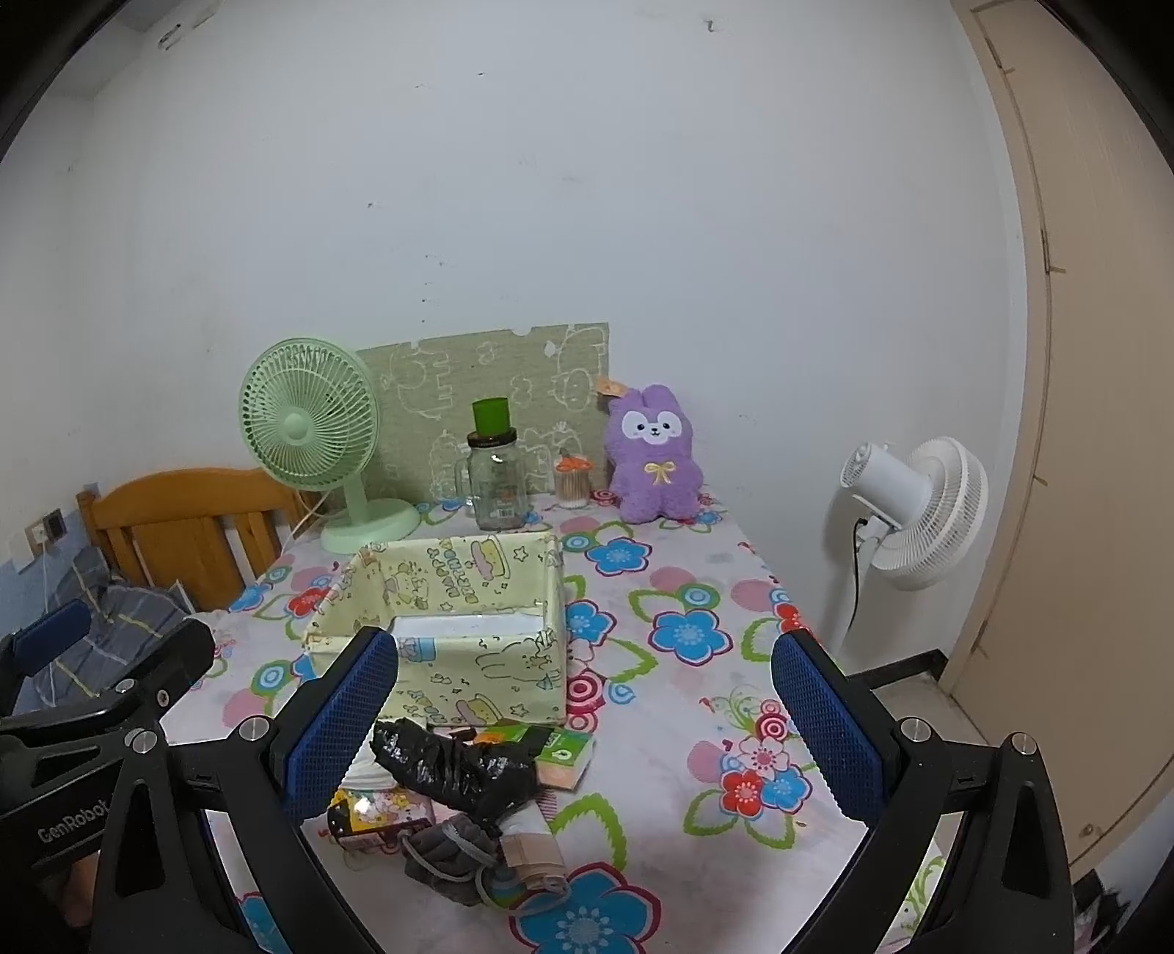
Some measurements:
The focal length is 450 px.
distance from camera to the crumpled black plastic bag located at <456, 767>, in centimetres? Around 23.4cm.
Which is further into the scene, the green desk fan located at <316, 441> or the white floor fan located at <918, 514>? The white floor fan is more distant.
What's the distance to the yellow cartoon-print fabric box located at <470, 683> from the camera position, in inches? It's roughly 11.9in from the lens.
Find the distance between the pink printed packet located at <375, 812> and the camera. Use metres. Estimated at 0.225m.
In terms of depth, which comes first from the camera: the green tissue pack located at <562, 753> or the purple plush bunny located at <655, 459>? It looks like the green tissue pack is nearer.
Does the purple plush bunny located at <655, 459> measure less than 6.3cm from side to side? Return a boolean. False
